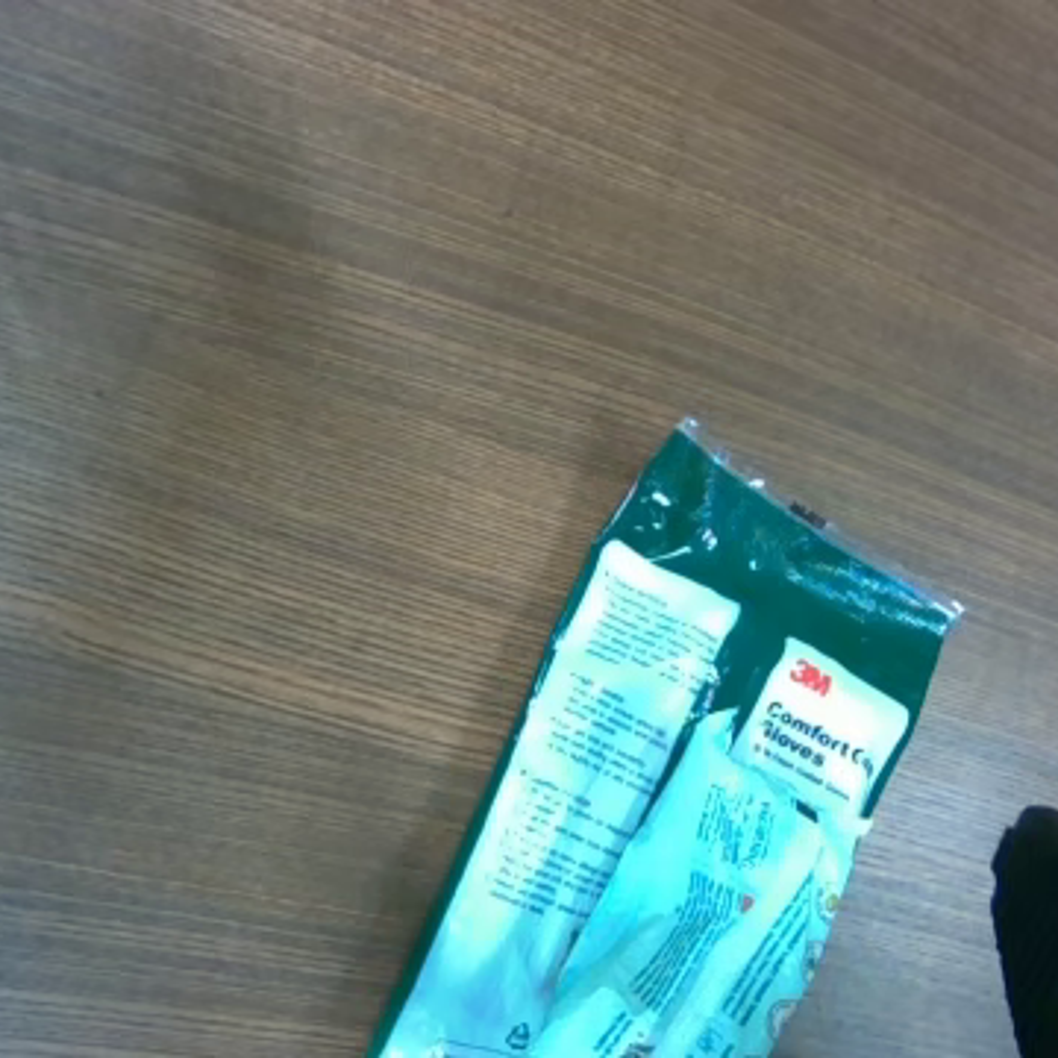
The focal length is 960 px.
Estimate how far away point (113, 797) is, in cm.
27.1
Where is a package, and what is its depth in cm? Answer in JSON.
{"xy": [721, 709], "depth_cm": 31.0}
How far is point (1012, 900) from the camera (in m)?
0.089
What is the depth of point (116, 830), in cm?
27.1
